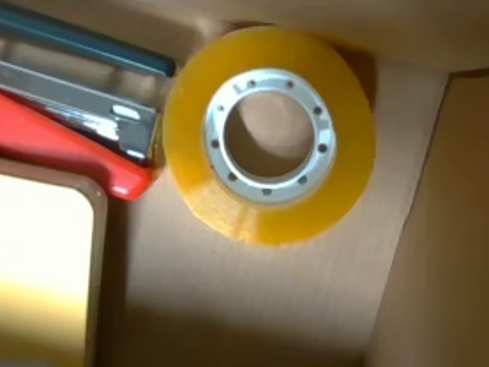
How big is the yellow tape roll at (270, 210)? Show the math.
True size ≈ 5.6 cm
Opposite edges: (221, 40), (317, 232)
Size in pixels = √((317 - 221)² + (232 - 40)²) = 215 px
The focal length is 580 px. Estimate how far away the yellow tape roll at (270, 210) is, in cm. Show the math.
Depth = focal length × true size / size in pixels = 580 × 5.6 / 215 = 15.1 cm
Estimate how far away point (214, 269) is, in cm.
17.5
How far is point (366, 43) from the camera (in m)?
0.14
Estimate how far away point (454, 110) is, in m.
0.15
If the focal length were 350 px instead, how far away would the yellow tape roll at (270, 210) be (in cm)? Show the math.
Depth = focal length × true size / size in pixels = 350 × 5.6 / 215 = 9.1 cm
